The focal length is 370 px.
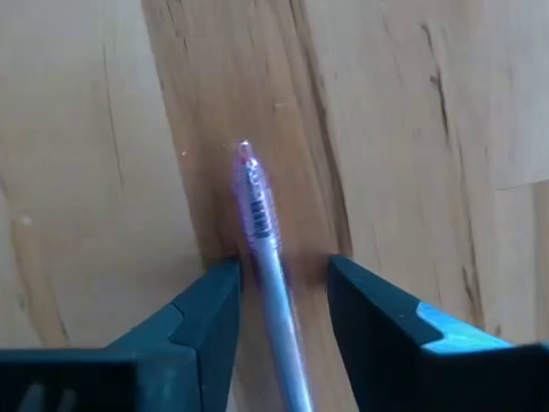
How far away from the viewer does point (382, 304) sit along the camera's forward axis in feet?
0.244

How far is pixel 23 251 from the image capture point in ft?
0.309

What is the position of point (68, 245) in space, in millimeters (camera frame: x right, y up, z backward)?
(-55, -11, -95)

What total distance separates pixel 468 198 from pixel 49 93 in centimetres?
11.3

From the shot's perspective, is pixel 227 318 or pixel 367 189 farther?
pixel 367 189

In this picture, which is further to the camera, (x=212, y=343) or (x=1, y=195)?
(x=1, y=195)

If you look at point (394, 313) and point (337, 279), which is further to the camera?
point (337, 279)

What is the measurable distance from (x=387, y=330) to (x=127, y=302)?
0.226ft

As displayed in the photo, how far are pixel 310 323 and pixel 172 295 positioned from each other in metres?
0.040

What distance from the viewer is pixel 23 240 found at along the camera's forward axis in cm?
9.4

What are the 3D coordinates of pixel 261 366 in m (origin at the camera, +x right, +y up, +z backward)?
(-0.004, -0.046, -0.106)

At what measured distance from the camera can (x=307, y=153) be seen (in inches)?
3.84

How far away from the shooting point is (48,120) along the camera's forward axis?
88mm

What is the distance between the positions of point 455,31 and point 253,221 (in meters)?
0.070

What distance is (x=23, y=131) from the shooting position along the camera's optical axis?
0.088 m

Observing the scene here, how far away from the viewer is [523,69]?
0.326 ft

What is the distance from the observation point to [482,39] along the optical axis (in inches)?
3.80

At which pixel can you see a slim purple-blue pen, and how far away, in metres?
(260, 223), 0.096 metres
